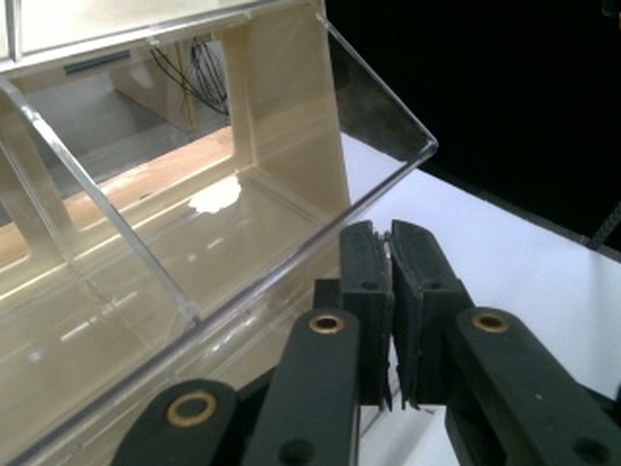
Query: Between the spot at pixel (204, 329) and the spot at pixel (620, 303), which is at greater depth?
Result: spot at pixel (620, 303)
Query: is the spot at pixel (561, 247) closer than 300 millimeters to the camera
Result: no
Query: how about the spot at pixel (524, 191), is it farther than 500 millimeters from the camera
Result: yes
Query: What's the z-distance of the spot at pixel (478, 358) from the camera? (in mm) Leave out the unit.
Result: 60
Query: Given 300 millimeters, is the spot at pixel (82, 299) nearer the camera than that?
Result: yes
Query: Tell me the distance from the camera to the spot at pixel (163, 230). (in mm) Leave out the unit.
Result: 257
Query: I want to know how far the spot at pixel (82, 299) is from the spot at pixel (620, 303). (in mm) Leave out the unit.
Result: 434
